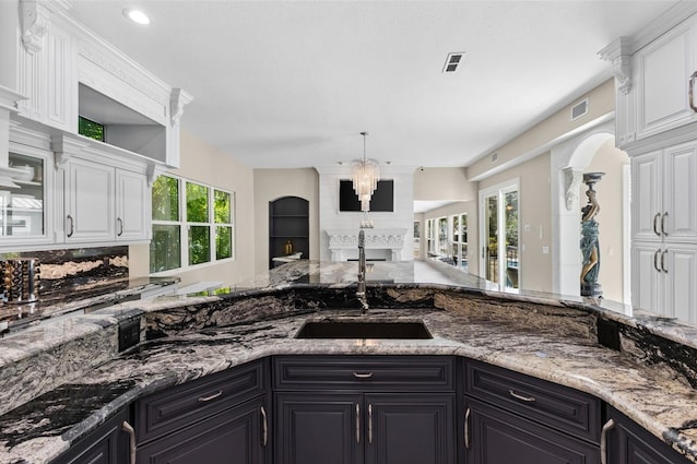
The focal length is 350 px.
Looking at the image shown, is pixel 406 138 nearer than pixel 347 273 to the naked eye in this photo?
No

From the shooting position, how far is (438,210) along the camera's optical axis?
11.0 metres

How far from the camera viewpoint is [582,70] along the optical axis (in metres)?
3.02

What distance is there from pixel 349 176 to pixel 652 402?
21.0ft

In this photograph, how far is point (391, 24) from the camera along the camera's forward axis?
91.3 inches

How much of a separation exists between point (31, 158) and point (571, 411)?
320cm

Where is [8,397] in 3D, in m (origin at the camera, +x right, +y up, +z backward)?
(-0.94, -0.46, -0.97)

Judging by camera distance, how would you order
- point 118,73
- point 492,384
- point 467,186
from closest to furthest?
point 492,384 → point 118,73 → point 467,186

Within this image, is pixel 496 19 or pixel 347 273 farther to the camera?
pixel 347 273

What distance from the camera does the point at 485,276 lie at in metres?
7.43

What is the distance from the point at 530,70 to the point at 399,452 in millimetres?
3073

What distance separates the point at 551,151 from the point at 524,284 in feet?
6.93

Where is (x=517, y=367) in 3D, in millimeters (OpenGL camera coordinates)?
(636, -511, -1318)

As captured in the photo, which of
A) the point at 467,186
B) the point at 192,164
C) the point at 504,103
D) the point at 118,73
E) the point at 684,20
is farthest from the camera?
the point at 467,186

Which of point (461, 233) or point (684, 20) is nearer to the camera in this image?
point (684, 20)

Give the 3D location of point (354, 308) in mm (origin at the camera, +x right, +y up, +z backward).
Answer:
(40, -503, -2300)

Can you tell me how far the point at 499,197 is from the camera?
6.62 metres

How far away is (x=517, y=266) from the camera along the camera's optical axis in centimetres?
601

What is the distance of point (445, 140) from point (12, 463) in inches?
211

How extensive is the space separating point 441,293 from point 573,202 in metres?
3.33

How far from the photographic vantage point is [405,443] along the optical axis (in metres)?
1.51

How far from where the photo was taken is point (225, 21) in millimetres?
2266

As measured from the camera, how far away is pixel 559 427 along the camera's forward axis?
48.3 inches
